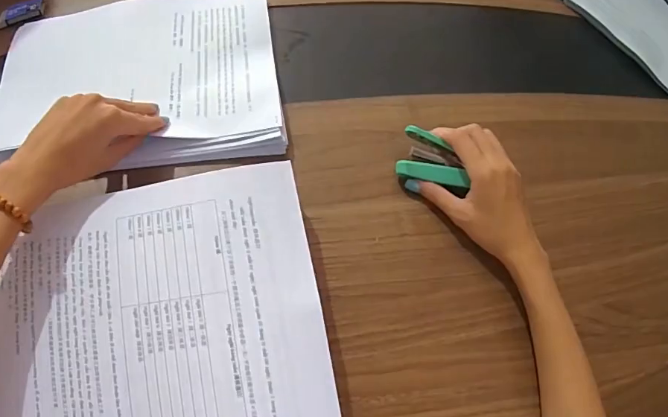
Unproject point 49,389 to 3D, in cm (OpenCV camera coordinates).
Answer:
(-18.9, 12.2, 24.9)

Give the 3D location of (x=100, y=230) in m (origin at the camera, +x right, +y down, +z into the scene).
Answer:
(-0.169, 0.015, 0.305)

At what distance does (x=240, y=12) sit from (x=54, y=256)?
1.042 feet

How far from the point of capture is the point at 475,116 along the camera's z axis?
44.5cm

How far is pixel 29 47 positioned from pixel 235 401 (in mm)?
441

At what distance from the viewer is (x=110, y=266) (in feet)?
0.97

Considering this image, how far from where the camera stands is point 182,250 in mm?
307

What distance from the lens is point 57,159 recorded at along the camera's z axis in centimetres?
27.8

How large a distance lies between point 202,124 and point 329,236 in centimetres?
14.8

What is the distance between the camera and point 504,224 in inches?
14.26

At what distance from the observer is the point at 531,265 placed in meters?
0.35

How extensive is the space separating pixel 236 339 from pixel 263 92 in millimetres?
229

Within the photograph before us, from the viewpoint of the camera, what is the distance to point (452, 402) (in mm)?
334

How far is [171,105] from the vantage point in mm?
399

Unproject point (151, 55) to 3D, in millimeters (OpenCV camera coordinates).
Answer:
(-180, -160, 425)

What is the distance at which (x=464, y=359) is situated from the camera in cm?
35.1
